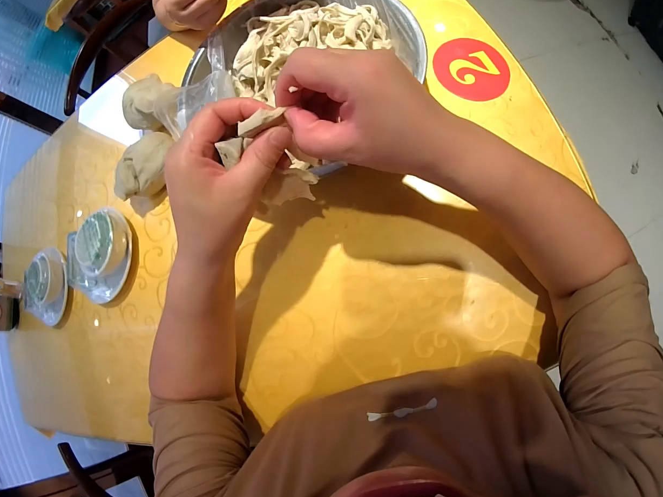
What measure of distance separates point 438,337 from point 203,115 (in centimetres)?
28.5

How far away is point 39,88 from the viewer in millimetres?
1056

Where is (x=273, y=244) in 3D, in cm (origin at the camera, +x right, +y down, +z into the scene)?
(-6.5, -0.4, 36.8)

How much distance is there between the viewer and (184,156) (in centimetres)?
18.4

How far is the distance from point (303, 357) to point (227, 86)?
31.7 centimetres

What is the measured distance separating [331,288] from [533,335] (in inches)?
8.76

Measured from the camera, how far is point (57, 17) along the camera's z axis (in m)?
0.85

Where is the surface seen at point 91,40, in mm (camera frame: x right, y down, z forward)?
(-652, -584, 602)

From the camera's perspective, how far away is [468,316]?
0.31 m

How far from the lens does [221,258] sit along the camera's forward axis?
22.4 centimetres

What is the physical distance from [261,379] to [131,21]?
1.57 m

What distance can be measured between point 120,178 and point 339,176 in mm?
293

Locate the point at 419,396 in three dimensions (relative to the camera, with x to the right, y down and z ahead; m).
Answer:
(0.076, 0.124, 0.253)

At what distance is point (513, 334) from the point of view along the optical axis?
0.957 feet

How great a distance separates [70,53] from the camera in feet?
4.22

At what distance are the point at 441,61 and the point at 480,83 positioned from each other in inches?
2.21

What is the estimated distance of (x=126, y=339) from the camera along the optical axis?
40.9cm

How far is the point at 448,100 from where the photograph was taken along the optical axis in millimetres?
341
